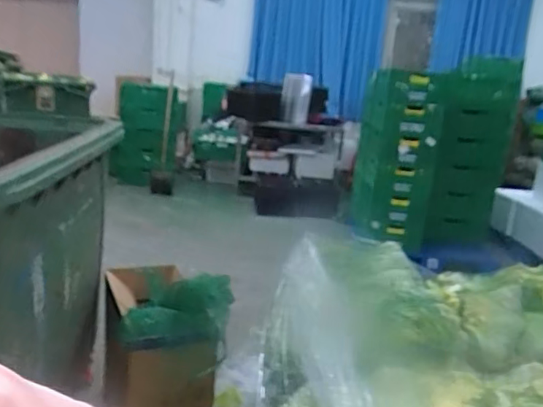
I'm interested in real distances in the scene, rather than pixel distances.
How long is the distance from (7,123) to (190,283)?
0.981 metres

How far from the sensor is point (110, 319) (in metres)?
1.729

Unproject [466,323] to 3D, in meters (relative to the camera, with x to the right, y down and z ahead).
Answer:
(0.637, 0.392, 1.745)

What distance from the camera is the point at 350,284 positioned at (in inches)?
75.26

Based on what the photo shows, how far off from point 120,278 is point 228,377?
572mm

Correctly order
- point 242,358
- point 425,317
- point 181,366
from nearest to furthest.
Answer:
point 425,317 → point 181,366 → point 242,358

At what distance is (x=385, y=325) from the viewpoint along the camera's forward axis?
58.03 inches

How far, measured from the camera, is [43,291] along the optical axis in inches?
54.22

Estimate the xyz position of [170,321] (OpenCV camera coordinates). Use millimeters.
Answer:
(-321, 374, 1697)

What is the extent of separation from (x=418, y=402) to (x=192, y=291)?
912mm

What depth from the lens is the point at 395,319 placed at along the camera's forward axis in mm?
1463

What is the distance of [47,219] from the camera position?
138.1 cm

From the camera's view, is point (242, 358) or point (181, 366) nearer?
point (181, 366)

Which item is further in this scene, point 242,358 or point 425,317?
point 242,358

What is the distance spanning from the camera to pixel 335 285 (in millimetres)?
1659

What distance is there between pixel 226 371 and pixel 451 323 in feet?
3.044

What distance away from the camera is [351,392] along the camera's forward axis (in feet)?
3.418

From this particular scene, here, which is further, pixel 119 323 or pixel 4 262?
pixel 119 323

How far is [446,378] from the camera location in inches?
45.58

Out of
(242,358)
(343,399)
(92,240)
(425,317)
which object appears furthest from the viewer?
(242,358)

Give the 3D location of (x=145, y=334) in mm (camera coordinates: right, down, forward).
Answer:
(-402, 418, 1707)

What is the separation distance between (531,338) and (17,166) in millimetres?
1557

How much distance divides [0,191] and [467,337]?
144.7 cm
